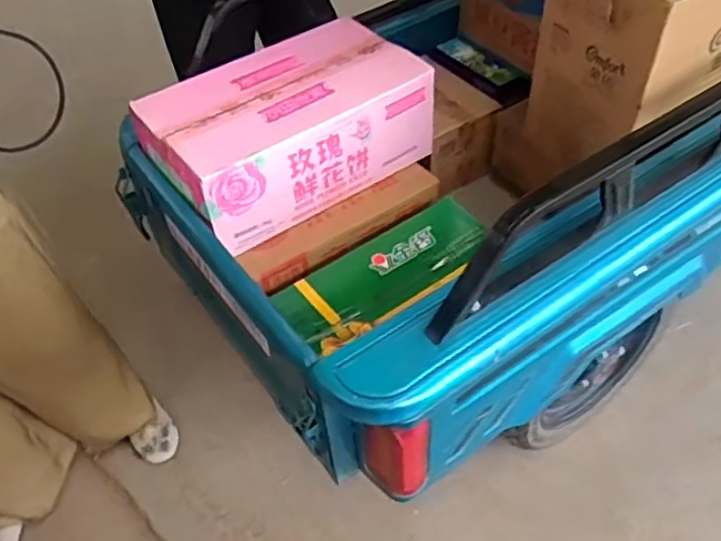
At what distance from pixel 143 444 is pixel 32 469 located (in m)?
0.21

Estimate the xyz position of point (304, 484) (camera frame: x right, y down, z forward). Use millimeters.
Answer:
(-120, 462, 1425)

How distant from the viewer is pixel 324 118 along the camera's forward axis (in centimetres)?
109.1

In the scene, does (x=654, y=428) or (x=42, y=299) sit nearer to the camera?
(x=42, y=299)

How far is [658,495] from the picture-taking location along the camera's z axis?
1.29 m

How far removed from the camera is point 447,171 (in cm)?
141.4

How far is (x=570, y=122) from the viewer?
1131 mm

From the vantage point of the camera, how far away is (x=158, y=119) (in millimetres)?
1112

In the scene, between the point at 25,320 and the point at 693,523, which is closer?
the point at 25,320

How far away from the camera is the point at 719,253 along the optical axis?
130.3 cm

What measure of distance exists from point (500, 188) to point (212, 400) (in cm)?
80.5

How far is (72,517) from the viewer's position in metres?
1.37

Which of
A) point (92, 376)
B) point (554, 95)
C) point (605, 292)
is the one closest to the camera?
point (605, 292)

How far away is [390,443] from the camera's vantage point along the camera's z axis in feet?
2.88

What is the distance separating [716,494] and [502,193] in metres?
0.74

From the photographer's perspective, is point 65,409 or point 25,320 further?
point 65,409

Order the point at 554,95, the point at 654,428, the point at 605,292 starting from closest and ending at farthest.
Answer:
the point at 605,292, the point at 554,95, the point at 654,428

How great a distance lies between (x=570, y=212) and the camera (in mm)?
927

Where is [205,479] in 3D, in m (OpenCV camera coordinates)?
(-0.331, 0.447, 1.417)

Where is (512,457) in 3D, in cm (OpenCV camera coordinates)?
(31.7, 38.9, 136.8)

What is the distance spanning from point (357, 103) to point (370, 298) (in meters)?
0.33

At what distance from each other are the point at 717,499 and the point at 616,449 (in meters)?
0.20

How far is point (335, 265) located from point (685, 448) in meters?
0.83
